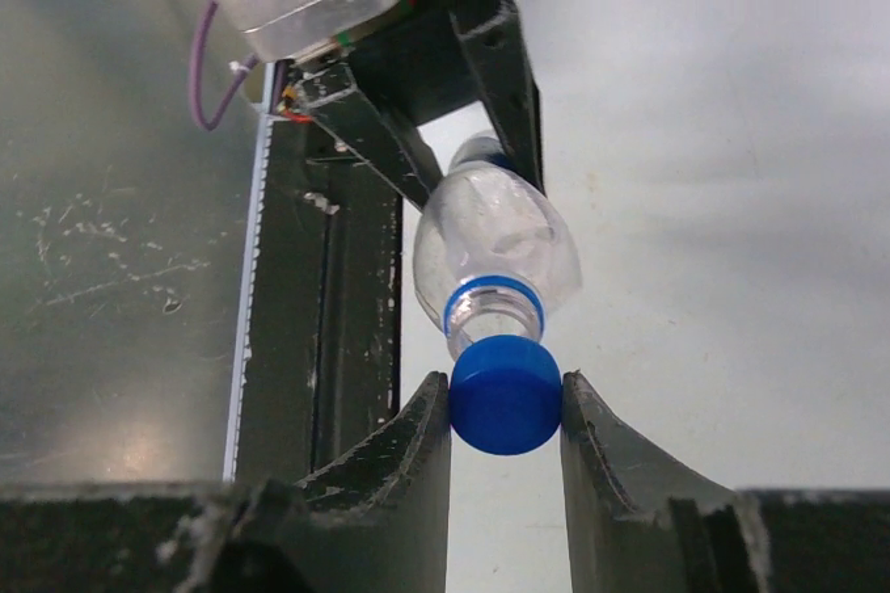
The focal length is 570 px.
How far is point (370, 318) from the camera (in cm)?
46.0
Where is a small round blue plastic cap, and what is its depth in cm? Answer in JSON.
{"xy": [503, 392], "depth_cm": 13.4}
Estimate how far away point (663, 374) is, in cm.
44.3
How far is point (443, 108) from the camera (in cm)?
25.8
